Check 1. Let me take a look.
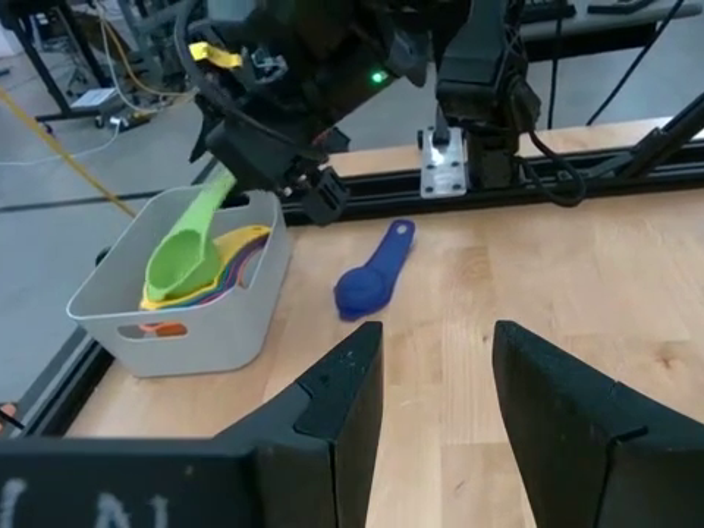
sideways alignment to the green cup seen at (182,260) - Left 0.188 meters
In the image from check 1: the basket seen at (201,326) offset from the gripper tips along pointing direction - 0.223 meters
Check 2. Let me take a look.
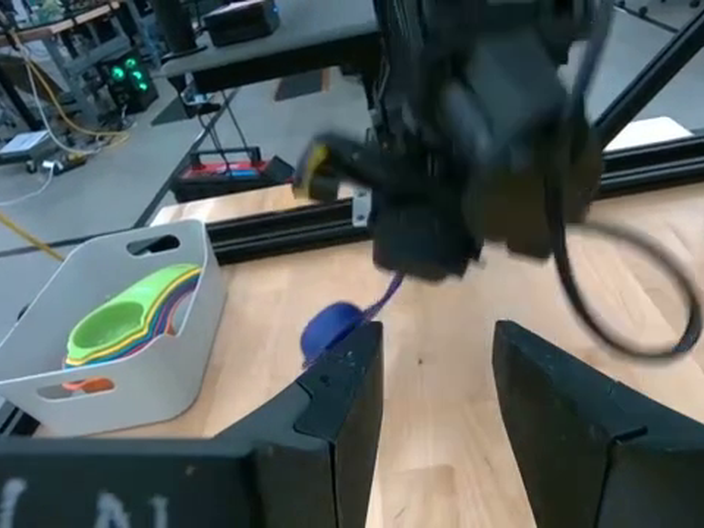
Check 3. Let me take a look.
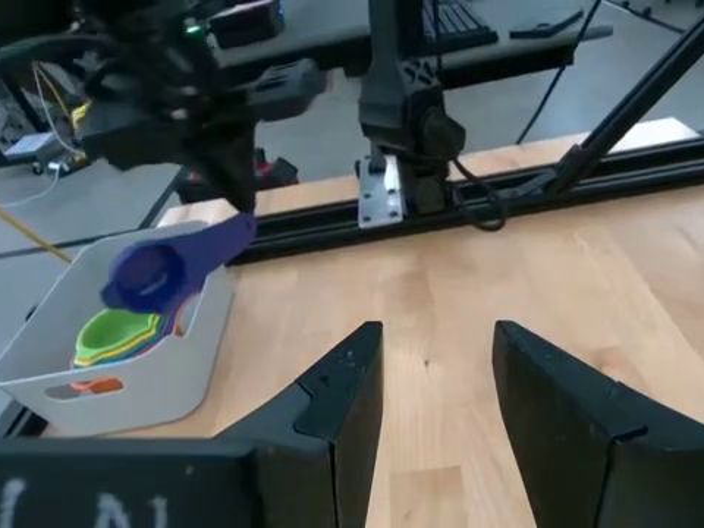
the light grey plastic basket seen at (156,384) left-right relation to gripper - Left
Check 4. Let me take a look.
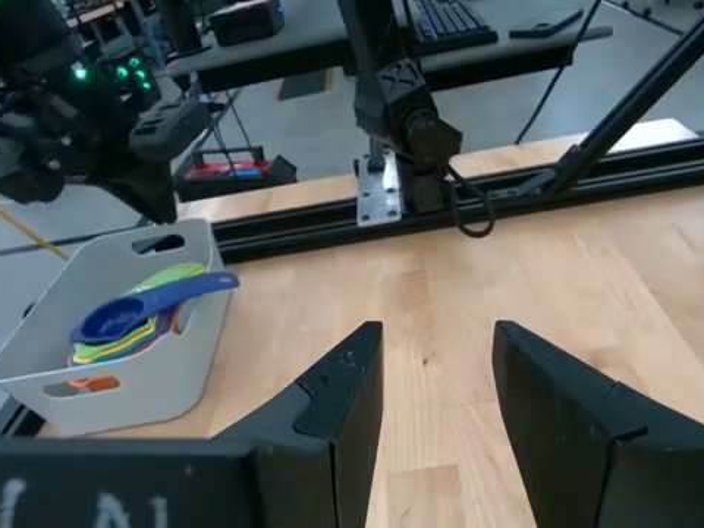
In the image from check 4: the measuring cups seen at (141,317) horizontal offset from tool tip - Left 0.212 meters
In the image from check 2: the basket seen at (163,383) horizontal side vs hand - Left
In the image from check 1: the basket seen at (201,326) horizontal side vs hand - Left
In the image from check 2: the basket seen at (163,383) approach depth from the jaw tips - 0.211 meters
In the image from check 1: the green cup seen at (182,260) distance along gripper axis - 0.277 meters
